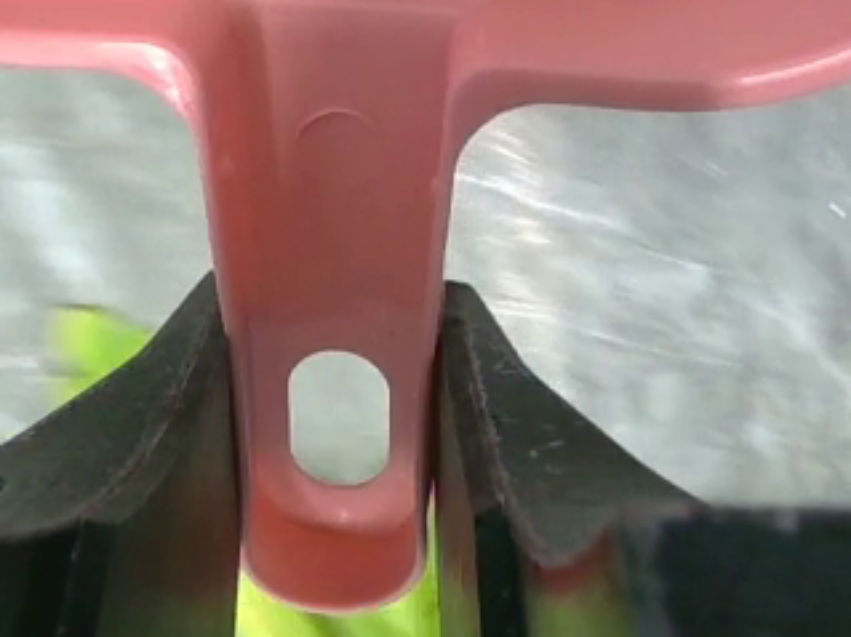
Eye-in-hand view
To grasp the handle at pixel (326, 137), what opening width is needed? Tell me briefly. Approximately 25 millimetres.
